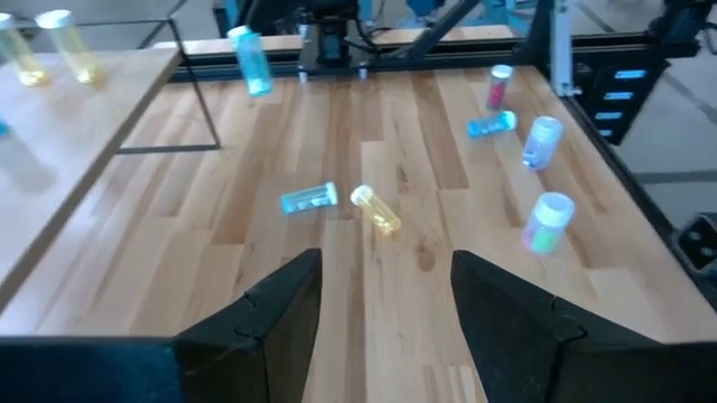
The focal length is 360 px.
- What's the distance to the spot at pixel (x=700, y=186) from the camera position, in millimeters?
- Approximately 1604 mm.
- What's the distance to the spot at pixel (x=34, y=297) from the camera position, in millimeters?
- Approximately 366 mm.
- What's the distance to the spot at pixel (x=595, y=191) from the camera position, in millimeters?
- Approximately 431 mm.
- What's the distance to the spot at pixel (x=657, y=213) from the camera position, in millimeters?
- Approximately 405 mm.
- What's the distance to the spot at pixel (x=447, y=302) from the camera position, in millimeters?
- Approximately 345 mm.
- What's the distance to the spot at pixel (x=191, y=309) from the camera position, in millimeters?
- Approximately 351 mm.
